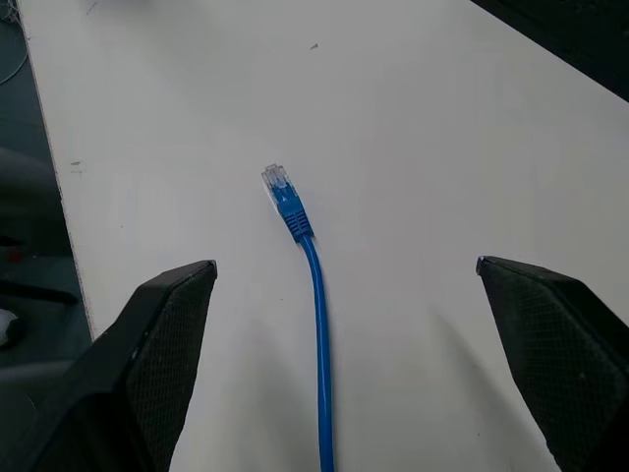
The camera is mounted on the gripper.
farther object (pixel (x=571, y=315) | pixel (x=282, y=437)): Pixel (x=282, y=437)
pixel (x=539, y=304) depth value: 76 millimeters
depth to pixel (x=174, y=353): 74 millimeters
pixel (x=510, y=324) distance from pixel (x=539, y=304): 13 millimeters
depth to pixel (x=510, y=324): 87 millimeters
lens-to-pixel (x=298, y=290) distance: 160 millimeters
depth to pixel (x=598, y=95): 236 millimeters
